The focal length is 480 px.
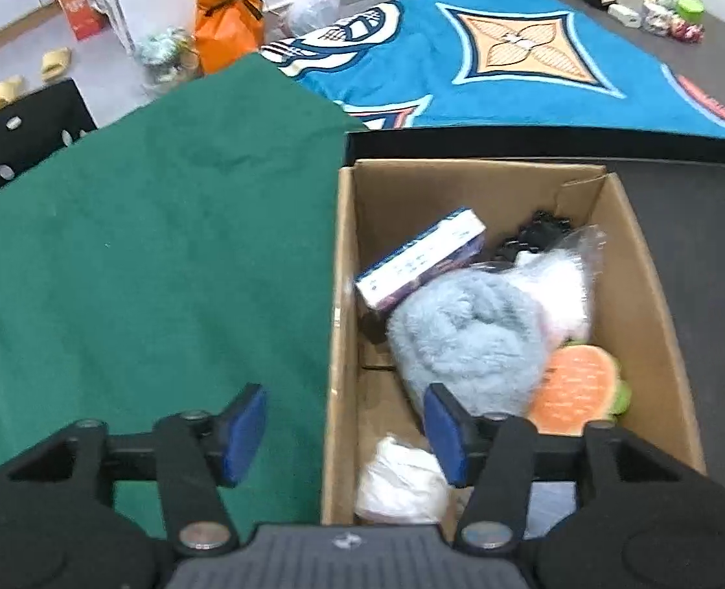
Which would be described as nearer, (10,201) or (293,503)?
(293,503)

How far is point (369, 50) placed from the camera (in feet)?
1.58

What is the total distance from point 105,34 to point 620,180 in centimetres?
187.6

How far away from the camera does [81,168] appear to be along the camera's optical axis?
1.349ft

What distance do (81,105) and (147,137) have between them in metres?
0.74

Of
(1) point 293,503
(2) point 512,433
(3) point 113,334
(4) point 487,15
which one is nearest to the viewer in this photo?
(2) point 512,433

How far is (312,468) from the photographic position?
264 millimetres

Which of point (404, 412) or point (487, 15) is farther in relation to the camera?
point (487, 15)

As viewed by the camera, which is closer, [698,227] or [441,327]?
[441,327]

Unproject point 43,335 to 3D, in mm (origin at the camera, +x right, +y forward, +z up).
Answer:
(-249, 318, -35)

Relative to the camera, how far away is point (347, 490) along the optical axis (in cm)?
19.4

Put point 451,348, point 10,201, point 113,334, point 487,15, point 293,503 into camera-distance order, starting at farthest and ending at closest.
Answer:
point 487,15, point 10,201, point 113,334, point 293,503, point 451,348

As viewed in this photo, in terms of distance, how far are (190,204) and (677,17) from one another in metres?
0.82

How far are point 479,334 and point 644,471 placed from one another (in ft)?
0.46

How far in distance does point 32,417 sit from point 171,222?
0.19 meters

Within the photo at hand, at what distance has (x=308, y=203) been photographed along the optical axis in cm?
37.1

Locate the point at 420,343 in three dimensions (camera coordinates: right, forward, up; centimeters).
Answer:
(2.6, 21.7, -2.2)

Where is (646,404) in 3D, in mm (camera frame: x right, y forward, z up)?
(137, 199, -54)

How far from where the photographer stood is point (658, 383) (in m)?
0.19

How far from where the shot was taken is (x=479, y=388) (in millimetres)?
211

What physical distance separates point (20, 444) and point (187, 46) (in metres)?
1.18

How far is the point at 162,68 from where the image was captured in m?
1.12

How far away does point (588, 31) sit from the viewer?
493mm
